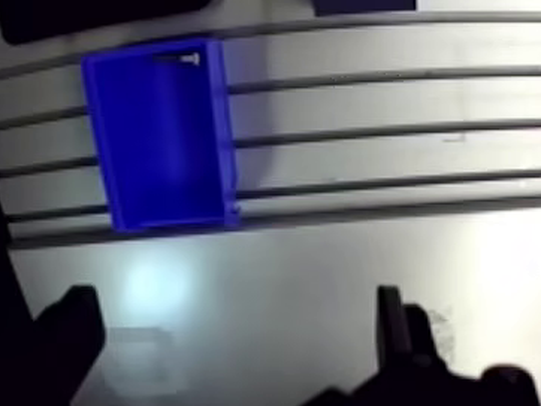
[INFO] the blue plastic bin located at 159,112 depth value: 491 millimetres
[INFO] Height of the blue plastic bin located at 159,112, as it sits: 77 millimetres
